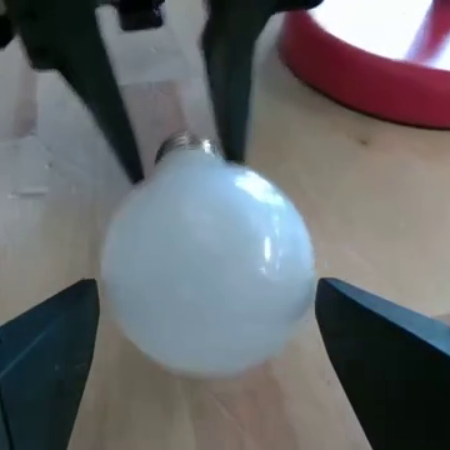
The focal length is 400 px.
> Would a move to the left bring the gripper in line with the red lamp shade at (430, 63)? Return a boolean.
false
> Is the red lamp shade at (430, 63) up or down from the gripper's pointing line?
up
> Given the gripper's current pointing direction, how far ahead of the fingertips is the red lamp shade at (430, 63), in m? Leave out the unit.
0.112
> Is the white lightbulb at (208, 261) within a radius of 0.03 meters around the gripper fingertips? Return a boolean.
true
